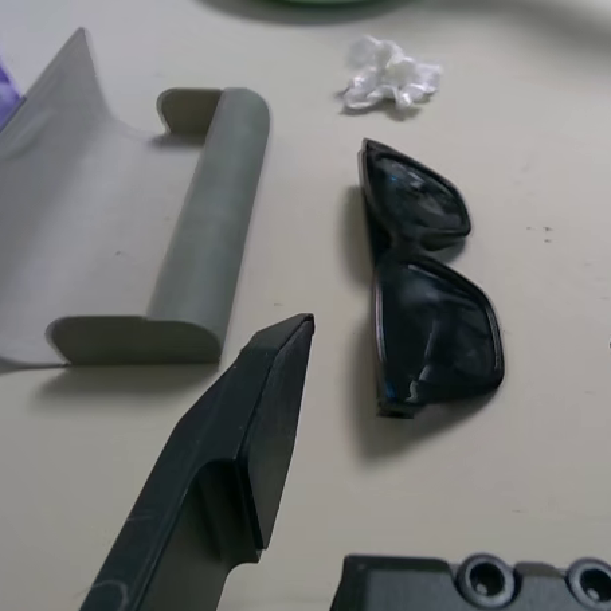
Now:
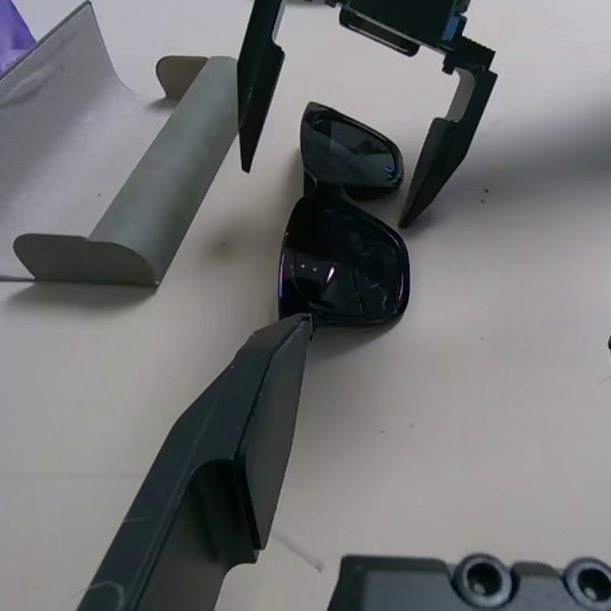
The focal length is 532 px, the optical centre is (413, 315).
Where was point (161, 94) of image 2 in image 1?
[163, 129]
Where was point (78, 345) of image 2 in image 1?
[142, 442]
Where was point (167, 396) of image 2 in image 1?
hidden
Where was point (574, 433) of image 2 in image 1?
out of view
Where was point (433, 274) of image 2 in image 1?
[517, 326]
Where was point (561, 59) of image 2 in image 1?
[575, 85]
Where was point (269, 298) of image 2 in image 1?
[351, 367]
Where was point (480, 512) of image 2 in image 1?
out of view
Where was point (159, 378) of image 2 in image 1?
hidden
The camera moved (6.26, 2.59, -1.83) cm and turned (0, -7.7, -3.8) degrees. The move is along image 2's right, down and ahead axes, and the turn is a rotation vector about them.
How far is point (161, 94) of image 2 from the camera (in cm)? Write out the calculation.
In image 1: (163, 129)
Lens distortion: small
Corrected for the turn = (163, 129) rotated by (0, 7.7, 3.8) degrees = (257, 125)
Parallax in x = 257 - 161 = 96 px
Pixels from centre = 257 - 413 = -156 px
Depth = (focal length · move right - pixels from centre · move ahead) / parallax = (532 · 6.26 - (-156) · (-1.83)) / 96 = (3330.32 - 285.48) / 96 = 3044.84 / 96 = 31.7 cm
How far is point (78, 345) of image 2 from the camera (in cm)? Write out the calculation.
In image 1: (142, 442)
Lens distortion: small
Corrected for the turn = (142, 442) rotated by (0, 7.7, 3.8) degrees = (220, 420)
Parallax in x = 220 - 78 = 142 px
Pixels from centre = 220 - 413 = -193 px
Depth = (focal length · move right - pixels from centre · move ahead) / parallax = (532 · 6.26 - (-193) · (-1.83)) / 142 = (3330.32 - 353.19) / 142 = 2977.13 / 142 = 21.0 cm
